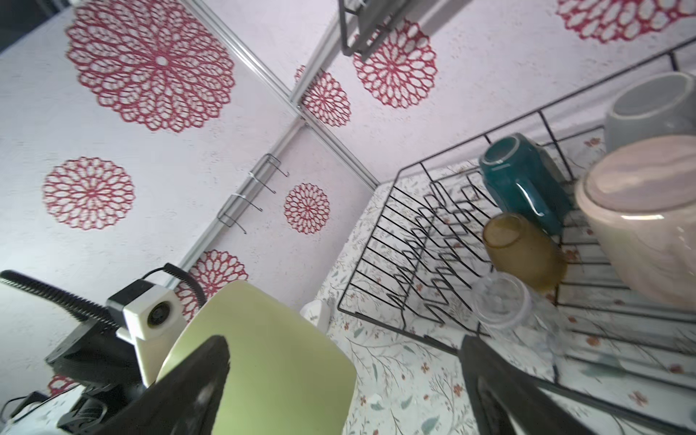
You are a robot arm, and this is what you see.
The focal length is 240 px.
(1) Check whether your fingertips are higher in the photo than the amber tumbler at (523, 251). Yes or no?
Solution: no
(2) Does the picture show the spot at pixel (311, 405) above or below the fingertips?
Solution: below
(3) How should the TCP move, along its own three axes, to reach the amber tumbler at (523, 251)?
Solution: 198 mm to the right, 70 mm down, 165 mm forward
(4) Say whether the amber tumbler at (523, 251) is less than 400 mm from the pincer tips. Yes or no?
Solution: yes
